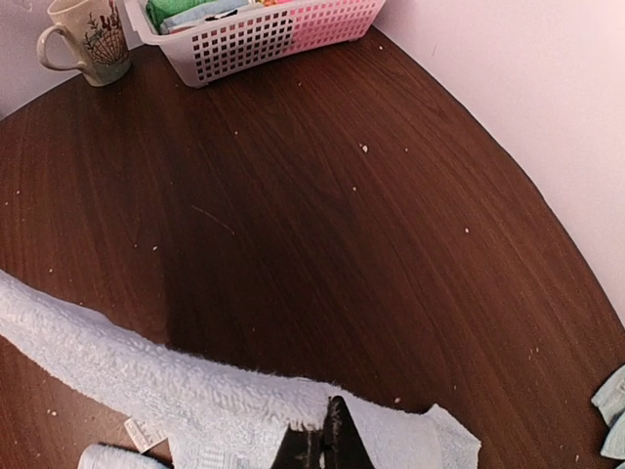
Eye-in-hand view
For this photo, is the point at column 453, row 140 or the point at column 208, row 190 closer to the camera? the point at column 208, row 190
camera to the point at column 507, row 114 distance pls 34.4 cm
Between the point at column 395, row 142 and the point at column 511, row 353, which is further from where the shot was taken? the point at column 395, row 142
